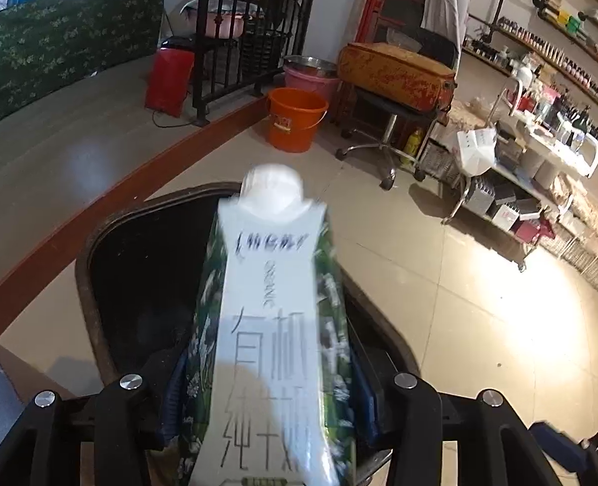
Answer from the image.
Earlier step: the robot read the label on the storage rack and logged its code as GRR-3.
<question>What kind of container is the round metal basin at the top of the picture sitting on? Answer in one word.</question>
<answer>Bucket</answer>
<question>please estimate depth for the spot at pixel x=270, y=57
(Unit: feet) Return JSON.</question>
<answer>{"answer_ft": 5.2}</answer>
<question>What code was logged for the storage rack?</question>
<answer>The code logged for the storage rack was GRR-3.</answer>
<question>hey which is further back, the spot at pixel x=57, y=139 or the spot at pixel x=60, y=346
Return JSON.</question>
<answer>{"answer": "spot at pixel x=57, y=139"}</answer>
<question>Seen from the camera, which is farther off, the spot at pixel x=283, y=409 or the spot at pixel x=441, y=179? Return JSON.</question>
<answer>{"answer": "spot at pixel x=441, y=179"}</answer>
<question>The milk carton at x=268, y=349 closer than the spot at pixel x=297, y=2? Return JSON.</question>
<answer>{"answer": true}</answer>
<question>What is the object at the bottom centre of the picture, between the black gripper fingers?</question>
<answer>It is a drink carton with a white cap and Chinese writing on it.</answer>
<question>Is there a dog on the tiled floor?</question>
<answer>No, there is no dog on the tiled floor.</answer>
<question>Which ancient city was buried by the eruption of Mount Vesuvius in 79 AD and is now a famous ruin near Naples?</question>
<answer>The city was Pompeii.</answer>
